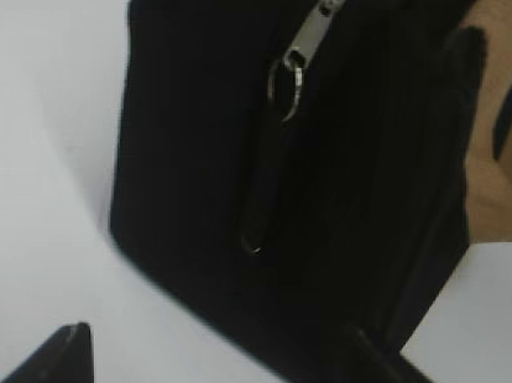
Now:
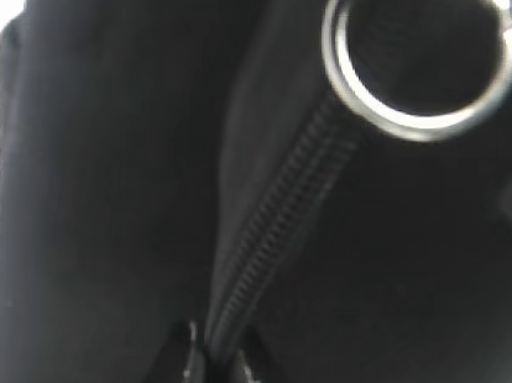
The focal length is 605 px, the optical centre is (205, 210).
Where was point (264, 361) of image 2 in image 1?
on the gripper
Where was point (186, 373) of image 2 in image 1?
on the gripper
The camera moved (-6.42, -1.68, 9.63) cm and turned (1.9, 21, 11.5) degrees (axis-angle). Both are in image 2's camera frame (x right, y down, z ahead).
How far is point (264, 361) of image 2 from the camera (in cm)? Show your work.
In image 1: it moves with the camera, so can't triangulate
Estimated depth ~ 9.9 cm
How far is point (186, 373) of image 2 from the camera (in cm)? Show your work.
In image 1: it moves with the camera, so can't triangulate
Estimated depth ~ 9.5 cm
